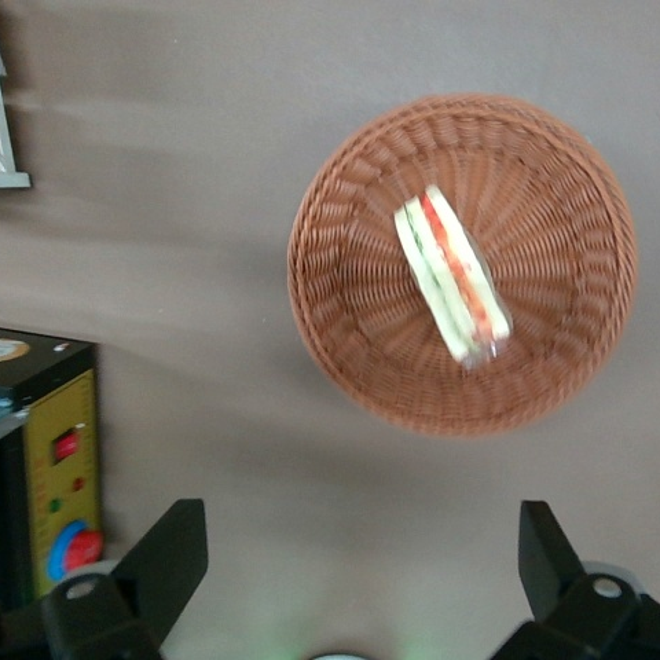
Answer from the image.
Q1. Give me the range from the camera to the sandwich. (Unit: millimeters) No need to be exact. Digits only.
A1. 411

Q2. What forward advance puts the fingertips level with the basket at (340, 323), in millimeters? No need to be exact. Digits only.
A2. 346

Q3. left/right + up/down from the gripper's centerline to the basket
(Unit: millimeters) No need to be exact.
A3. 48 to the left, 8 up

Q4. how far should the hand go to the side and up or down to be in front of the sandwich
(Unit: millimeters) No need to be exact.
A4. 48 to the right, 52 up

